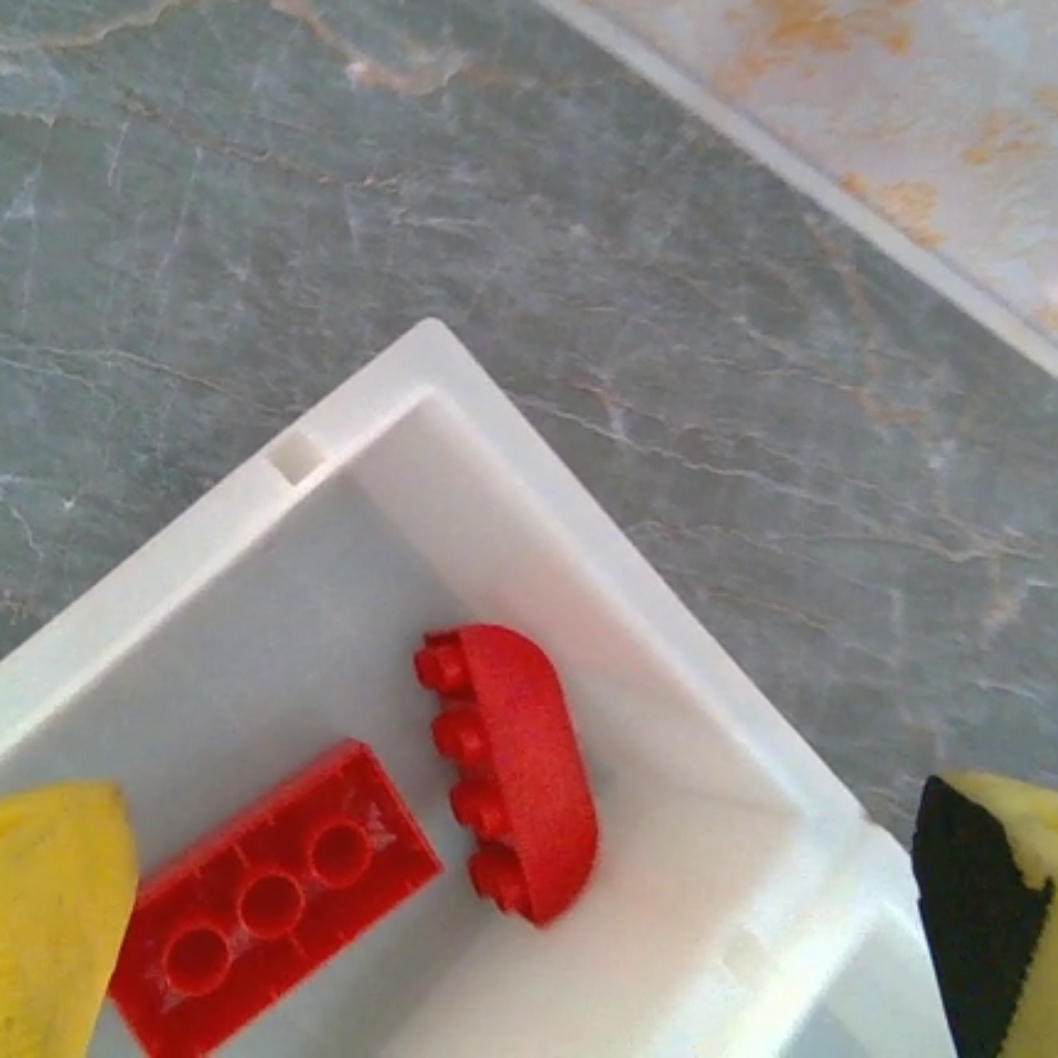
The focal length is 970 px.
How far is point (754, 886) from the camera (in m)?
0.164
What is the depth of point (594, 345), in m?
0.265
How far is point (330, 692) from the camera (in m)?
0.221
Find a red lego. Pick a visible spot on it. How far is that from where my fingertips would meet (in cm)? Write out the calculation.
Where the fingertips would meet: at (514, 828), depth ≈ 9.4 cm
Red lego: at (264, 899), depth ≈ 18.9 cm
Forward = object depth - fingertip depth = 18.9 - 9.4 = 9.5 cm
Right of the fingertips ≈ -4.8 cm
Down from the fingertips ≈ 5.0 cm
Total distance = √(forward² + right² + down²) = √(9.5² + (-4.8)² + 5.0²) = 11.8 cm
